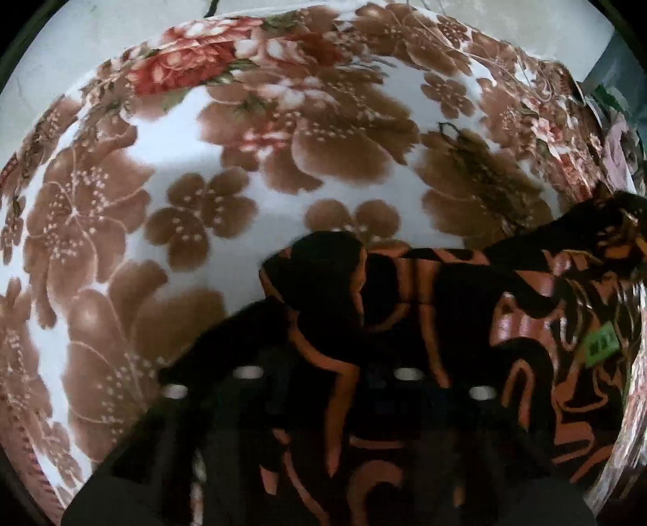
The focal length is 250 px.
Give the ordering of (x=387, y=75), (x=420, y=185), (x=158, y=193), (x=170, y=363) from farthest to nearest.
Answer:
(x=387, y=75) > (x=420, y=185) > (x=158, y=193) > (x=170, y=363)

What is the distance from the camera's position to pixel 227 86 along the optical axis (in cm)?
17.8

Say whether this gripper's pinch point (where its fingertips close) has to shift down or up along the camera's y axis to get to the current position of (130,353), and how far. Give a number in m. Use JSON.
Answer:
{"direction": "down", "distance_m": 0.025}

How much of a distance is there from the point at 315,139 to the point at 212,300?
0.503 ft

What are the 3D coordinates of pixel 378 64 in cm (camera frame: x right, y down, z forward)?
(6.4, -25.5, 23.2)

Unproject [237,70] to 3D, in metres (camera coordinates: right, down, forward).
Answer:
(-0.094, -0.204, 0.186)

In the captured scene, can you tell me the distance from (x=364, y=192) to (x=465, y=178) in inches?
4.69

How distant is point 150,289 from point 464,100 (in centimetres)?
41.1

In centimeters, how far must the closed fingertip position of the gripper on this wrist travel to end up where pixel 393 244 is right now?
8.0

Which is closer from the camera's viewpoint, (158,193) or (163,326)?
(163,326)

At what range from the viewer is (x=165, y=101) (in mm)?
167

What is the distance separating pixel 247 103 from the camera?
0.179 m

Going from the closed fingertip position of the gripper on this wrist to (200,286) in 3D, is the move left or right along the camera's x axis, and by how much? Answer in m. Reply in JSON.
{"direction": "left", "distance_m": 0.083}

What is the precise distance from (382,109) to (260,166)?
0.468 feet

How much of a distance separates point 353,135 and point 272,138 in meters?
0.072

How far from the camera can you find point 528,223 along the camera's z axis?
0.210m

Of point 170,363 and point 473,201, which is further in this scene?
point 473,201

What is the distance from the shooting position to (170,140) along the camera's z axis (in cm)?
16.8

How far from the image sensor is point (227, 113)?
0.177 metres

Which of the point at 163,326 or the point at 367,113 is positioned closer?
the point at 163,326

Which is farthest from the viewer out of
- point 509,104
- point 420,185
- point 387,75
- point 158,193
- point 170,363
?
point 509,104

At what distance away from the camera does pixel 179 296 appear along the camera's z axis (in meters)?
0.142

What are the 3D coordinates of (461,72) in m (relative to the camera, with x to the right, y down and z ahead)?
(0.209, -0.302, 0.253)

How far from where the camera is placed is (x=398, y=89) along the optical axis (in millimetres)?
230

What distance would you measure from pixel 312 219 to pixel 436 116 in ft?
0.703

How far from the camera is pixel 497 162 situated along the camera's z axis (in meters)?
0.234

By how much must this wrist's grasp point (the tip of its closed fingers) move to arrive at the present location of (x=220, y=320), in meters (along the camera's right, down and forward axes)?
(-0.066, -0.001, 0.011)
